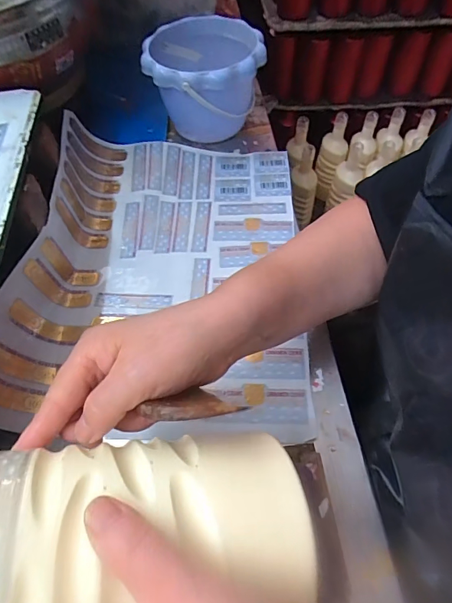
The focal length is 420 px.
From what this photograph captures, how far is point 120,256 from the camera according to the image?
487 mm

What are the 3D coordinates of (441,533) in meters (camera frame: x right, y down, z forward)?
(0.131, 0.141, 0.254)

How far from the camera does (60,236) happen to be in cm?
44.2

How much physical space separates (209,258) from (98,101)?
12.44 inches

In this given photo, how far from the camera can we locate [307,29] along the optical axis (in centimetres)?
104.8

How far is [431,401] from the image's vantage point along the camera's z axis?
0.260m

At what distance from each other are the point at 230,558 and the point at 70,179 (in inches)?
17.03

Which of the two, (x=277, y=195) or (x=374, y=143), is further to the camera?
(x=374, y=143)

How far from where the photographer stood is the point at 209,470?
0.223 meters

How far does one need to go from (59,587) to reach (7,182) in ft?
1.050

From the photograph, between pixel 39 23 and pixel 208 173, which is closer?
pixel 39 23

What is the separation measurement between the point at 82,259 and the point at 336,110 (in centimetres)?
108.4

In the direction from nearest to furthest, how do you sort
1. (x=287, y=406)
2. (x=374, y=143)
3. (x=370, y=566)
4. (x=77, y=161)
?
(x=370, y=566) < (x=287, y=406) < (x=77, y=161) < (x=374, y=143)

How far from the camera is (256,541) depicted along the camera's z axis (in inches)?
7.99

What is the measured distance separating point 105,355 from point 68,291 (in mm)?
237

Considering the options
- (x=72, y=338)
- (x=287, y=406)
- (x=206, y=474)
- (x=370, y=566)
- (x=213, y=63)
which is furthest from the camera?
(x=213, y=63)

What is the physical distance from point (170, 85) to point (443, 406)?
457 mm

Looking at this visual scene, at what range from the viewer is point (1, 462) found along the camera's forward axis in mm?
209

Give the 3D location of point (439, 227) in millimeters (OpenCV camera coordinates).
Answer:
(120, -42, 235)

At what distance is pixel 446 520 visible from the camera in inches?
9.82

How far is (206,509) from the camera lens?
8.12 inches

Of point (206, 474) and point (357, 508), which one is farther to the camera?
point (357, 508)

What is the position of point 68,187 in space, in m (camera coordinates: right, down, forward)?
(-0.180, -0.129, 0.474)
